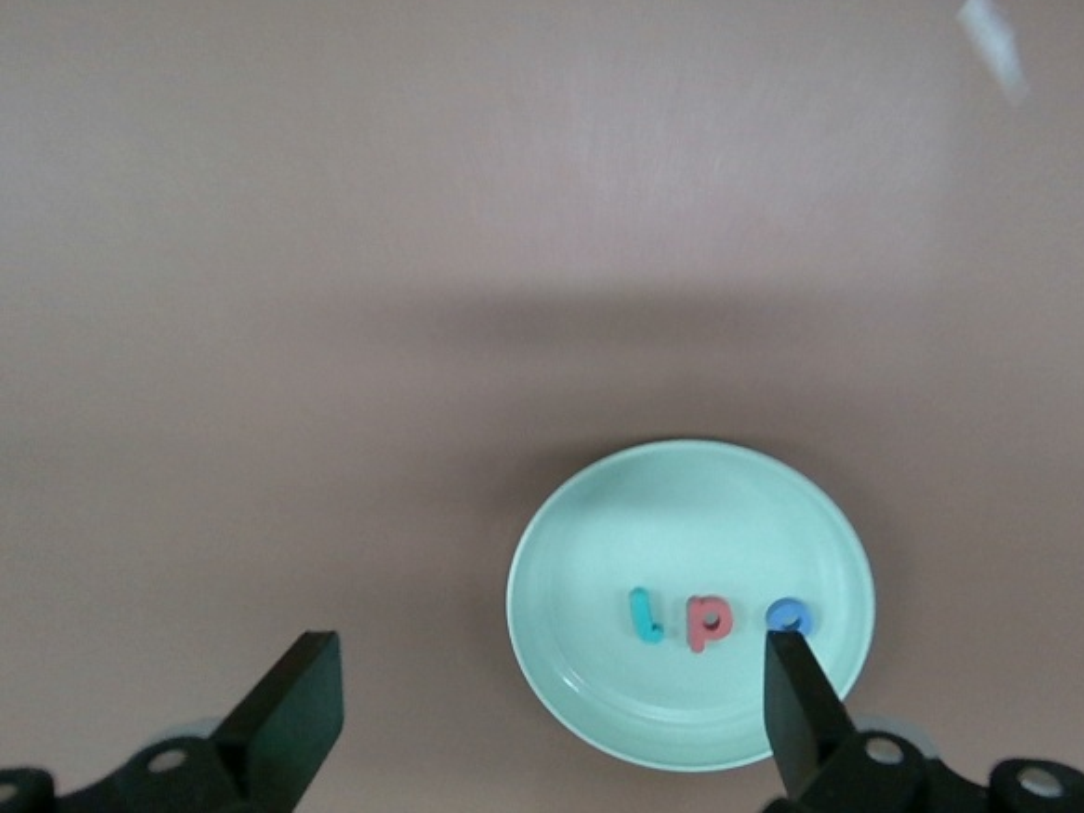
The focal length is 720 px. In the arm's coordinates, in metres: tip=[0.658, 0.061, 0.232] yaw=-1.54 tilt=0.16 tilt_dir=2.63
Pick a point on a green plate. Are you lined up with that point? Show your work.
Green plate: pixel (612, 533)
Where the gripper would land: (618, 390)
Gap right in the image: about -0.003 m
Gap up in the image: about -0.080 m
Image right, in the arm's axes = (cos(yaw), sin(yaw)) = (cos(-1.54), sin(-1.54)) = (0.031, -1.000)
Image up, in the arm's axes = (-sin(yaw), cos(yaw)) = (1.000, 0.031)
Move = gap right * image right + gap up * image up = -0.003 * (0.031, -1.000) + (-0.080) * (1.000, 0.031) = (-0.080, 0.001) m
Goal = tip + move = (0.658, 0.061) + (-0.080, 0.001) = (0.578, 0.062) m
Distance to move = sqrt((-0.080)^2 + 0.001^2) = 0.080 m
Lined up (within 0.02 m)? 0.080 >= 0.02, so no
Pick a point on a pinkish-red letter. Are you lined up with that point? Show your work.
Pinkish-red letter: pixel (703, 620)
Where the gripper would land: (618, 390)
Gap right in the image: about 0.048 m
Gap up in the image: about -0.133 m
Image right, in the arm's axes = (cos(yaw), sin(yaw)) = (cos(-1.54), sin(-1.54)) = (0.031, -1.000)
Image up, in the arm's axes = (-sin(yaw), cos(yaw)) = (1.000, 0.031)
Move = gap right * image right + gap up * image up = 0.048 * (0.031, -1.000) + (-0.133) * (1.000, 0.031) = (-0.132, -0.052) m
Goal = tip + move = (0.658, 0.061) + (-0.132, -0.052) = (0.526, 0.009) m
Distance to move = sqrt((-0.132)^2 + (-0.052)^2) = 0.142 m
Lined up (within 0.02 m)? 0.142 >= 0.02, so no
